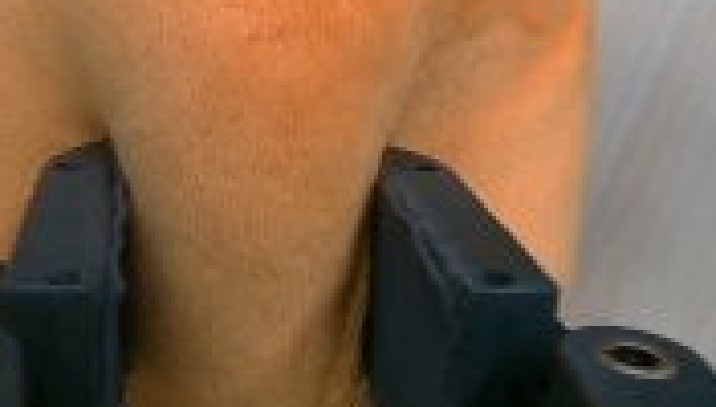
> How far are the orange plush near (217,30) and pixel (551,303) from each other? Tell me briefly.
approx 4.0 cm
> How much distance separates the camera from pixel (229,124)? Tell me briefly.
8.8 cm from the camera.
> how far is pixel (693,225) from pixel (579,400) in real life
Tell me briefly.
18.9 cm or so.
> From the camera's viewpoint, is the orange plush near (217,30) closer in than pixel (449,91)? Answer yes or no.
yes
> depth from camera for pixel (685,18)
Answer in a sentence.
Pixel (685,18) sits about 30.6 cm away.
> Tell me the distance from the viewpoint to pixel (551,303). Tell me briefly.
Estimated at 8.0 cm.
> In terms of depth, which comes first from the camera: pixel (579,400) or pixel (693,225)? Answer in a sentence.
Pixel (579,400) is in front.
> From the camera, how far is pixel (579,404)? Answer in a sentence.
Its depth is about 7.2 cm.
